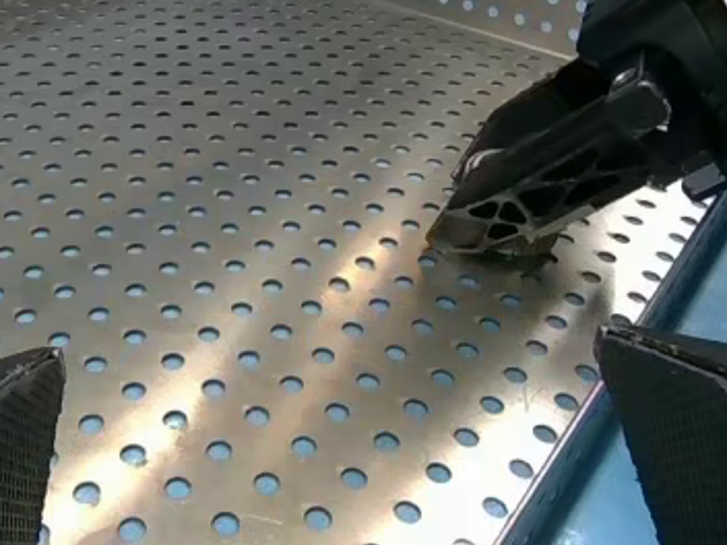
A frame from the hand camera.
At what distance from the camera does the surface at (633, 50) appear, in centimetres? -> 22.8 centimetres
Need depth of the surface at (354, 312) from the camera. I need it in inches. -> 9.6 inches
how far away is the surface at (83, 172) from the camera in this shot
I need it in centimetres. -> 28.6 centimetres
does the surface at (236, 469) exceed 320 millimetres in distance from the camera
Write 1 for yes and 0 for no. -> 0
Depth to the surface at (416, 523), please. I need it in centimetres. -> 18.9 centimetres
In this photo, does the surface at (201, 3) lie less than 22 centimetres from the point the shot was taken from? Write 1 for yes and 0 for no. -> 0
